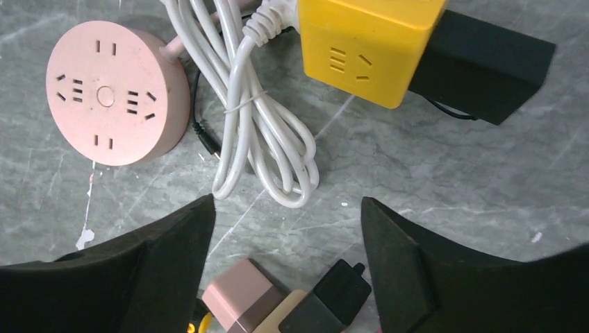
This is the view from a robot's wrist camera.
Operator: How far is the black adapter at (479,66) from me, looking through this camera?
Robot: about 12.2 centimetres
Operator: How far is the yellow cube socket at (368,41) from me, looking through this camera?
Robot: about 13.1 centimetres
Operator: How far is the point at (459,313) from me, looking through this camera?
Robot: about 6.0 centimetres
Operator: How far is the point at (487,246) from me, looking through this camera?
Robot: about 20.7 centimetres
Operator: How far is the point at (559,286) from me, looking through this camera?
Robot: about 4.0 centimetres
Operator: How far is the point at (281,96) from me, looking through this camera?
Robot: about 21.5 centimetres
